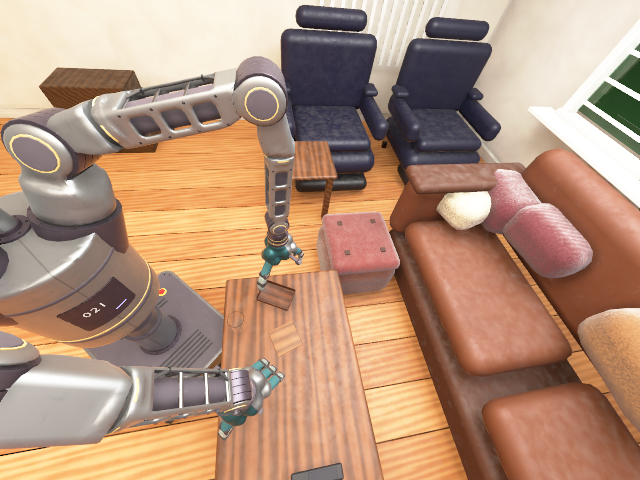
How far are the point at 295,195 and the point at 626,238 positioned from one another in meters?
2.091

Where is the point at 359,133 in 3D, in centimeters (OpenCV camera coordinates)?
(34.8, -93.9, 224.3)

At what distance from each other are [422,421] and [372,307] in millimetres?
709

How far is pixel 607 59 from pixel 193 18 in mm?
3291

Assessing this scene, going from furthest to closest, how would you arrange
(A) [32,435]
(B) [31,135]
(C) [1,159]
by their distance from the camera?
(C) [1,159]
(B) [31,135]
(A) [32,435]

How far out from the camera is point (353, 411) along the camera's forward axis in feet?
3.619

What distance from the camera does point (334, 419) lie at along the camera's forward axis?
1.080 metres

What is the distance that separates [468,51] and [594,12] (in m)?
0.897

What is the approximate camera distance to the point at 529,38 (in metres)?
2.508

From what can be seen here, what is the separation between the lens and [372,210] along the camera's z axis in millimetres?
2414

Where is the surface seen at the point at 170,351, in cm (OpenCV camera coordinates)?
(-77.0, 57.4, 130.9)

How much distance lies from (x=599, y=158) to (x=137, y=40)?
12.834ft

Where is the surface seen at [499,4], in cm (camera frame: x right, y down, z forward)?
(180.2, -236.4, 255.2)

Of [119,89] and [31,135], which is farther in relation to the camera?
[119,89]

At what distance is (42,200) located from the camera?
0.578 metres

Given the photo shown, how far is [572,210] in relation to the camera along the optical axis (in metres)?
1.282

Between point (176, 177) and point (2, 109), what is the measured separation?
80.05 inches

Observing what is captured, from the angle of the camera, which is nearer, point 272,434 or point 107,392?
point 107,392

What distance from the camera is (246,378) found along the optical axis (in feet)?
1.995

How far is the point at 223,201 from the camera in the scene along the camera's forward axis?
2.295 meters

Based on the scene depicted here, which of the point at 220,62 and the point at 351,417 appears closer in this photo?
the point at 351,417

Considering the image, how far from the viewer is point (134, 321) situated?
2.906ft

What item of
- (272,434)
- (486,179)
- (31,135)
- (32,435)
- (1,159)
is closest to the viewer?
(32,435)
